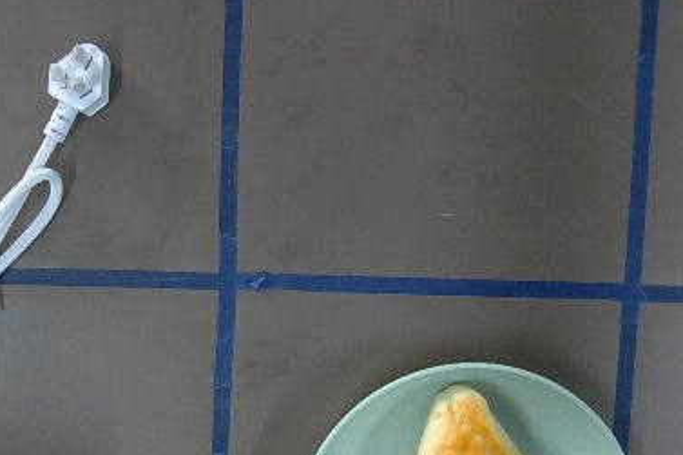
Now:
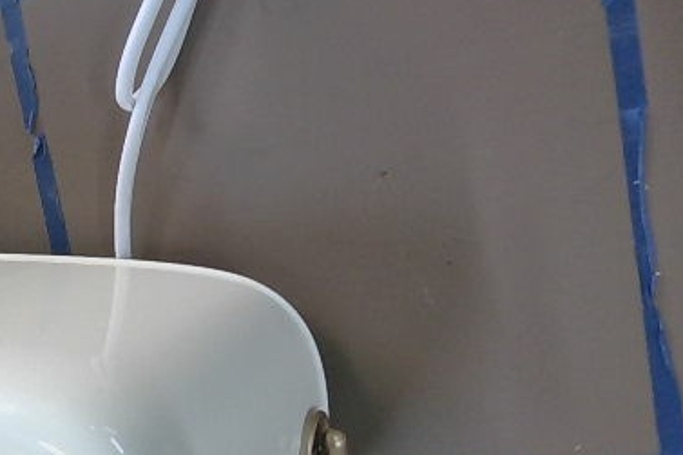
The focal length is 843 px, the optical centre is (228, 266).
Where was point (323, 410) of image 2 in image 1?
out of view
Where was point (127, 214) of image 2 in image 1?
out of view
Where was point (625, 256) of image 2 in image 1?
out of view
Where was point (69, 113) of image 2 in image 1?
out of view
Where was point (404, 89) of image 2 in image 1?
[85, 411]
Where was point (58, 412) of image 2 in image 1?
out of view
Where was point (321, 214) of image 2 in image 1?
out of view
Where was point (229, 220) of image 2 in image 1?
out of view
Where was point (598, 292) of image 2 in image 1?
out of view
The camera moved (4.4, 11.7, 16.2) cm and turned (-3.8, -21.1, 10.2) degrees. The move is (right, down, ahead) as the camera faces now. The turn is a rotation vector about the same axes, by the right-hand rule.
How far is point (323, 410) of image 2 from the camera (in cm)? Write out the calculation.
In image 1: out of view, so can't triangulate
Depth by eye ≈ 33.9 cm
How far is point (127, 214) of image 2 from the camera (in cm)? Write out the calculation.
In image 1: out of view, so can't triangulate
Depth by eye ≈ 36.5 cm
